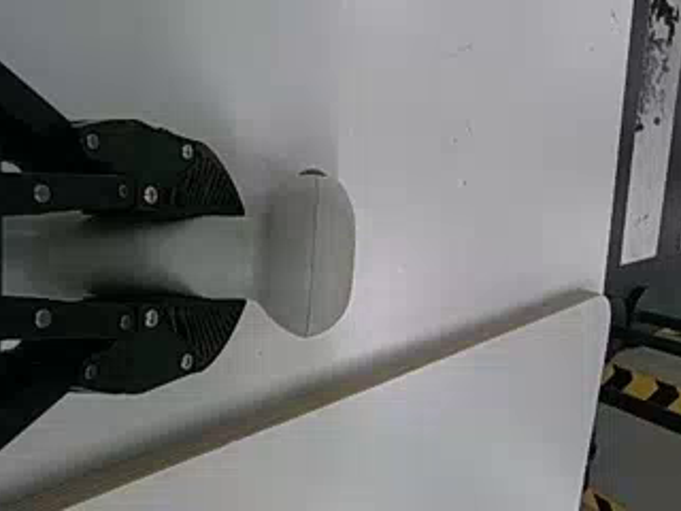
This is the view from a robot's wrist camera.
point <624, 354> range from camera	2.02 meters
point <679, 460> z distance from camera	1.77 meters
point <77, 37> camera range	0.26 meters
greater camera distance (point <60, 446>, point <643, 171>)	point <643, 171>
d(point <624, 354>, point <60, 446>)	2.30 meters
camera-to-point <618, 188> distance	1.81 meters
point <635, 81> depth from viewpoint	1.75 meters
